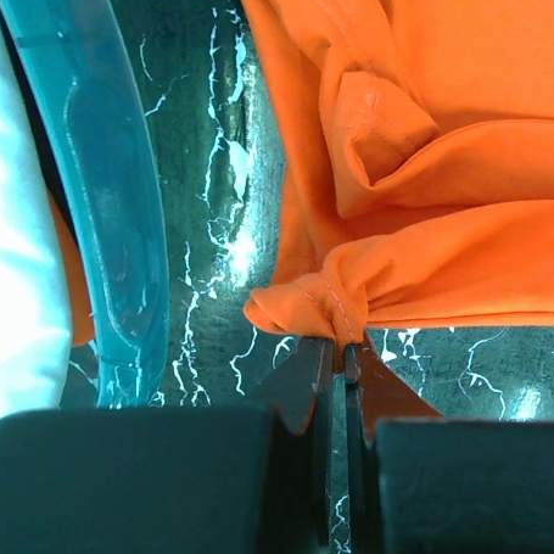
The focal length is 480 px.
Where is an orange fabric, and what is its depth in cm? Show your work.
Location: (83, 325)
Endpoints: (65, 222), (84, 344)
Apparent size = √((84 - 65)² + (344 - 222)²) = 123 px
Actual size ≈ 5.8 cm
Depth = focal length · actual size / apparent size = 480 · 5.8 / 123 = 22.6 cm
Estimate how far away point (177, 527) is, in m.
0.038
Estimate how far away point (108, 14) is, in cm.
12.4
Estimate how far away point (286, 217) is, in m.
0.211
